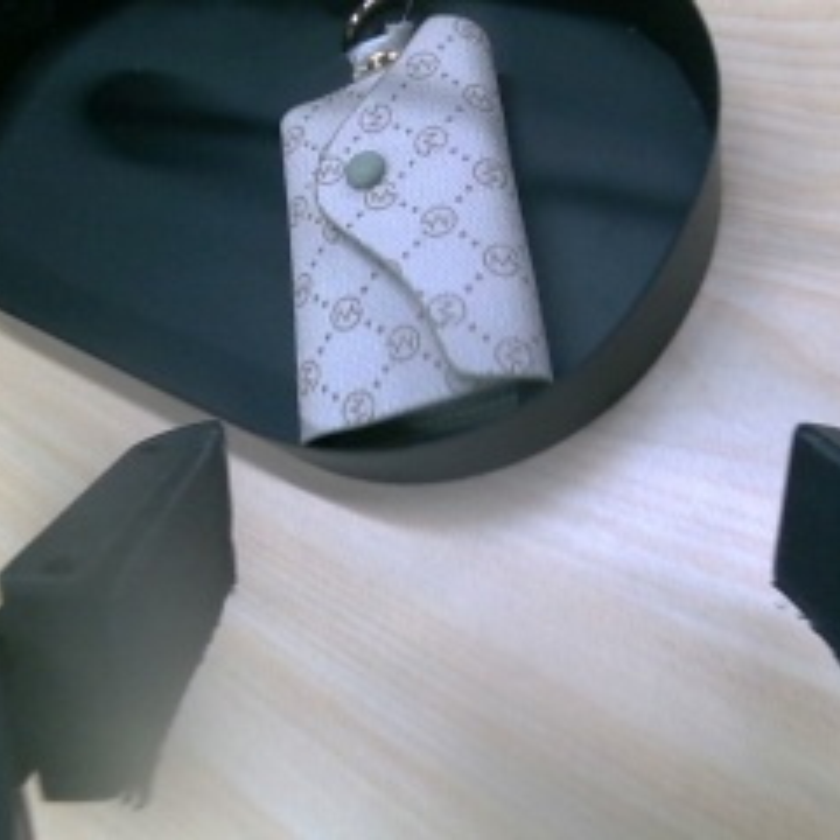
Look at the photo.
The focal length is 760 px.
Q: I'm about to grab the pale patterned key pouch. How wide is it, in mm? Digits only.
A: 60
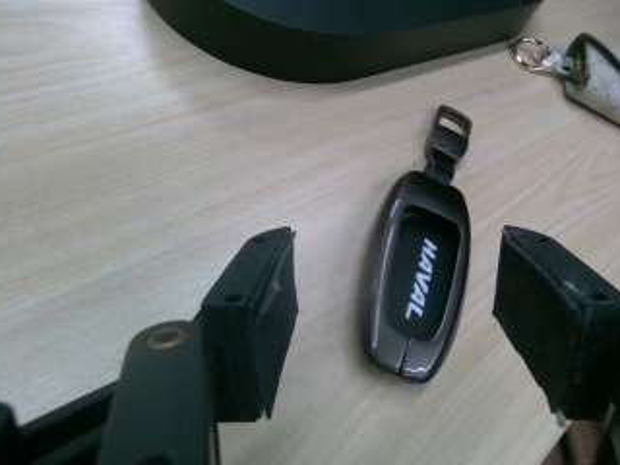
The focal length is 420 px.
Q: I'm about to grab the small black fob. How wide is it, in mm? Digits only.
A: 38
